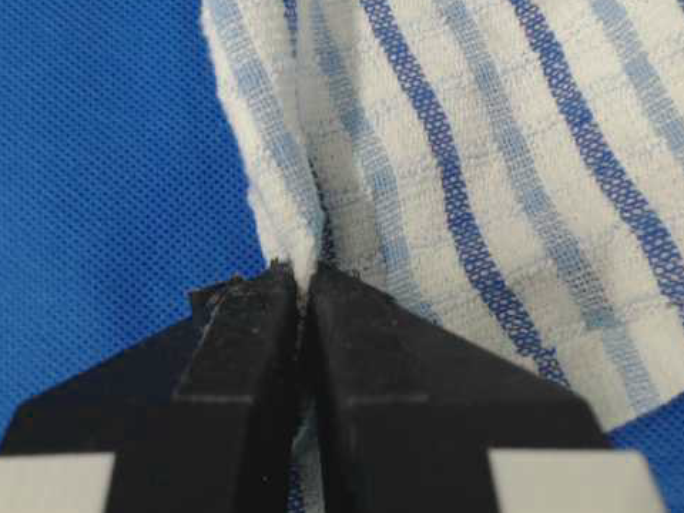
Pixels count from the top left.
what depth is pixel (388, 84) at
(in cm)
17.0
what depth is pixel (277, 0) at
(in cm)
16.6
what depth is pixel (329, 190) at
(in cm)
16.9
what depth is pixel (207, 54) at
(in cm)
16.6
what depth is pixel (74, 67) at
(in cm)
16.6
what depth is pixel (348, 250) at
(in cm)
17.0
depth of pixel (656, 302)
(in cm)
15.6
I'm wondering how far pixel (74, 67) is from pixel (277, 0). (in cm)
3.9
